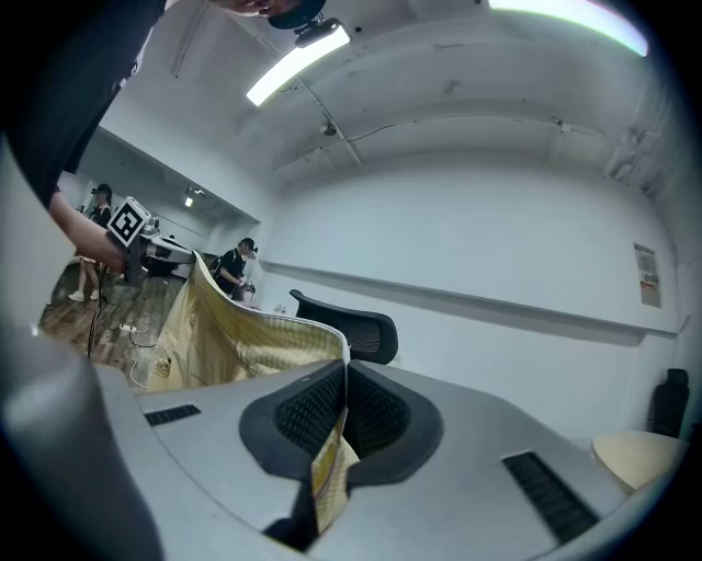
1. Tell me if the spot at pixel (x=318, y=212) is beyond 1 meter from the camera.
yes
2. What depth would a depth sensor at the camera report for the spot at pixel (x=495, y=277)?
1.00 meters.
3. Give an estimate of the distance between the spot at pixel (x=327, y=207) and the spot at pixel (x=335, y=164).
Approximately 0.76 meters.
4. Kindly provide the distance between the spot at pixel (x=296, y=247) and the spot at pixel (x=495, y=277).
roughly 2.25 meters
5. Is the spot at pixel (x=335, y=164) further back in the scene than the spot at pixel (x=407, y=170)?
yes
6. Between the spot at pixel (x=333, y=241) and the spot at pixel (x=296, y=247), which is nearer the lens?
the spot at pixel (x=333, y=241)
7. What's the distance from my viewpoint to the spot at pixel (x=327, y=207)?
Close to 2.14 meters.
